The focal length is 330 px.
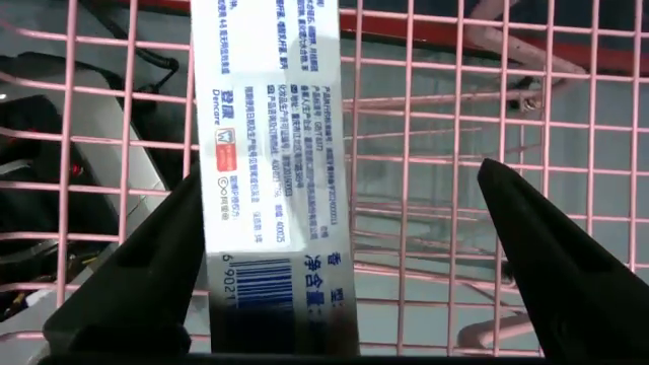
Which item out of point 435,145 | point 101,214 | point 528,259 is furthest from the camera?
point 435,145

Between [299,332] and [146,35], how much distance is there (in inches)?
34.97

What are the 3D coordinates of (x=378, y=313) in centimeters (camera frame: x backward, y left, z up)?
(-77.0, -14.0, -30.1)

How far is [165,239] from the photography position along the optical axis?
0.09m

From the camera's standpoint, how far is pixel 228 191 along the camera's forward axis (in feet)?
0.31

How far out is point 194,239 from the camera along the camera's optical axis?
10.1 cm

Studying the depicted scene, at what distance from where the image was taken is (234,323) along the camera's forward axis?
94 millimetres

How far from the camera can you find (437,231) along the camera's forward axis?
2.502 feet

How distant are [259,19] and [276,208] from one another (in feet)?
0.18

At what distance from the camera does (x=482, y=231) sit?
75.5 centimetres

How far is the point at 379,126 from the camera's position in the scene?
2.421 feet

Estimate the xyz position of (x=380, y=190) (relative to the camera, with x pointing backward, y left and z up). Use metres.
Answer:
(-0.754, -0.141, -0.012)

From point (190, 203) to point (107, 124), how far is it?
1.823ft

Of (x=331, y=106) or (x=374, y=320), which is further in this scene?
(x=374, y=320)

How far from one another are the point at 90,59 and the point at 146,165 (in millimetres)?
395

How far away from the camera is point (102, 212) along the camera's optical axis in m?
0.57

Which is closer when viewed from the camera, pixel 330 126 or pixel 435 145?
pixel 330 126

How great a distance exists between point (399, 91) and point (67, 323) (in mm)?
779

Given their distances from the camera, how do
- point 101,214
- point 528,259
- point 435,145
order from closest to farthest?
point 528,259, point 101,214, point 435,145

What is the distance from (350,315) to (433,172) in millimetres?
711

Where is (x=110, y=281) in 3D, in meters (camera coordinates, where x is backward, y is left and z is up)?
(-0.079, 0.050, -0.023)

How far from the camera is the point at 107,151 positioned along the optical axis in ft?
1.82
